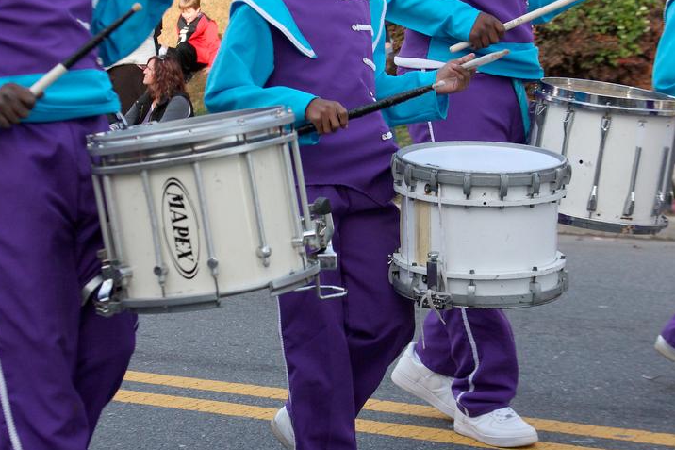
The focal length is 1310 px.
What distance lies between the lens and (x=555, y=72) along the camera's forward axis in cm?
1085

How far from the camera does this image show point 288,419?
436cm

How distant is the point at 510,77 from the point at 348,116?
3.87ft

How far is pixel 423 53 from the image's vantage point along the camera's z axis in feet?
15.8

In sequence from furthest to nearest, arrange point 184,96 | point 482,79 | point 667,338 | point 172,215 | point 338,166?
point 184,96 > point 667,338 > point 482,79 > point 338,166 > point 172,215

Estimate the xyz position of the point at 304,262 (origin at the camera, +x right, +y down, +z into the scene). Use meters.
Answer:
(-0.08, 0.10, 3.40)

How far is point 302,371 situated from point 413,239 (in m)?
0.52

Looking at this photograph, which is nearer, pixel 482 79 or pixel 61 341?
pixel 61 341

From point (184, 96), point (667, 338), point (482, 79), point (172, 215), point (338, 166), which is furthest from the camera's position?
point (184, 96)

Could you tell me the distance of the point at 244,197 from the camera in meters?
3.21

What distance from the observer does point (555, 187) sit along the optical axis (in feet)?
12.9

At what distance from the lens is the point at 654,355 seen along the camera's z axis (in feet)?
20.0

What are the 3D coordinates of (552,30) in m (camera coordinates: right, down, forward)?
(1.72, -1.55, 10.47)

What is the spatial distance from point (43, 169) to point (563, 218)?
2084 mm

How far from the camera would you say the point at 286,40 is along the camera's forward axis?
12.9 ft

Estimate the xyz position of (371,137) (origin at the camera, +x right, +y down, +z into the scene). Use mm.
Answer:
(107, -273, 4065)

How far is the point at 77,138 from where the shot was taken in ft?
10.9

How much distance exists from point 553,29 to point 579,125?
19.9 ft

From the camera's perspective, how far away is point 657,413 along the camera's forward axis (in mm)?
5251

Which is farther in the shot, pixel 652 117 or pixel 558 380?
pixel 558 380

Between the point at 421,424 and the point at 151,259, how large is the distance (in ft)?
7.17

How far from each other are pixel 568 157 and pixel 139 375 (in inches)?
86.8
